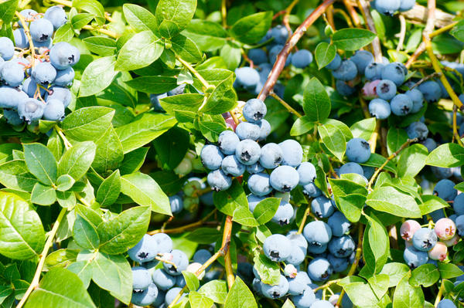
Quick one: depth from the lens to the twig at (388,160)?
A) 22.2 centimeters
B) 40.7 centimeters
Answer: B)
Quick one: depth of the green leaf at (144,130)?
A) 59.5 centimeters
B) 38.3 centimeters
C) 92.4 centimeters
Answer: B)
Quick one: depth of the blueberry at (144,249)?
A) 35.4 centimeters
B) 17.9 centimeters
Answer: A)
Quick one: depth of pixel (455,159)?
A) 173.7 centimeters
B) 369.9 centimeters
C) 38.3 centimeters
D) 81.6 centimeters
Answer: C)
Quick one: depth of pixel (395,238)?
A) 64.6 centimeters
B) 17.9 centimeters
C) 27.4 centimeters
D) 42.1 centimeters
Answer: D)
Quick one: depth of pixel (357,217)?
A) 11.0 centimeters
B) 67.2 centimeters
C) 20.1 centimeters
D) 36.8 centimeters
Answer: D)
